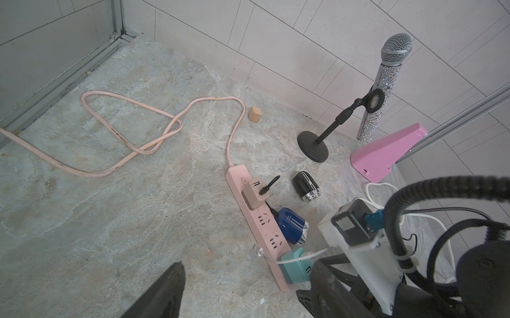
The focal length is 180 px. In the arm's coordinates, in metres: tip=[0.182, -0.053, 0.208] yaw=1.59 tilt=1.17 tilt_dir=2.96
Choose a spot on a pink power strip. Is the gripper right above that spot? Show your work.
Pink power strip: at (262, 220)
Spot straight below the gripper: (185, 294)
Gap right in the image: about 0.110 m
Gap up in the image: about 0.105 m
Image right, in the arm's axes = (cos(yaw), sin(yaw)) = (cos(1.59), sin(1.59)) = (-0.019, 1.000)
Image up, in the arm's axes = (-sin(yaw), cos(yaw)) = (-1.000, -0.019)
Move = gap right * image right + gap up * image up = 0.110 * (-0.019, 1.000) + 0.105 * (-1.000, -0.019) = (-0.107, 0.108) m
Goal = tip + move = (0.182, -0.053) + (-0.107, 0.108) = (0.075, 0.055) m
Distance to move = sqrt((-0.107)^2 + 0.108^2) = 0.152 m
Lined up (within 0.02 m)? 0.152 >= 0.02, so no
